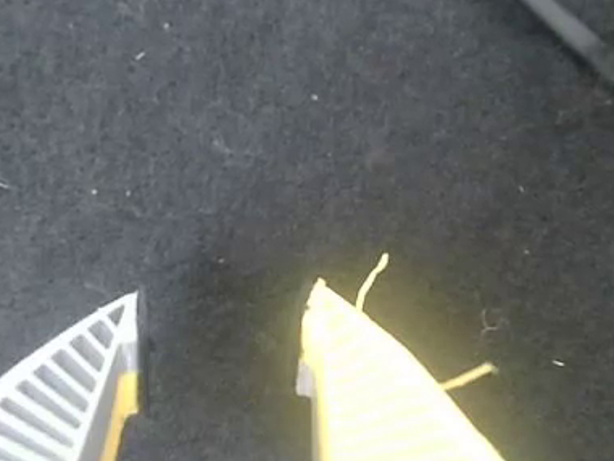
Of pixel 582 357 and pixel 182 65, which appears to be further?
pixel 582 357

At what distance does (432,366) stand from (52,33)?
9.5 cm

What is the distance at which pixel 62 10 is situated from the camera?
126 millimetres

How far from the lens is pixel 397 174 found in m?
0.139

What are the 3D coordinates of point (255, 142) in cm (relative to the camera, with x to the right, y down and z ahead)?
(-0.9, -1.6, 13.4)

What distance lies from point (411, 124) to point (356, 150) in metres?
0.011

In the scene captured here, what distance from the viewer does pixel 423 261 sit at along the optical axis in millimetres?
142

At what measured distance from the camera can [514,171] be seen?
14.2cm

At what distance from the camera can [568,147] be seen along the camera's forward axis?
14.2 centimetres

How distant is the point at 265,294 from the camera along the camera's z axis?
0.139 metres

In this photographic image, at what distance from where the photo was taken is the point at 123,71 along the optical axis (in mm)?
129

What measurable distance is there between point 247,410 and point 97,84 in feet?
0.224

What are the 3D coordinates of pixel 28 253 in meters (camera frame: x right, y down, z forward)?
(-0.052, 0.004, 0.132)

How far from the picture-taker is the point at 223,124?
0.436 feet

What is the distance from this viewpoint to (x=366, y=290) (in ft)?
0.465

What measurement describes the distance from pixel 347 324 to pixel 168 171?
0.145 ft

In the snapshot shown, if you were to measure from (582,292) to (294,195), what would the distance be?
0.192 feet

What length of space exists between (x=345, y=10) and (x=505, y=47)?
0.030m

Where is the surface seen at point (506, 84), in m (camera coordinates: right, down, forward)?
(0.036, -0.027, 0.138)
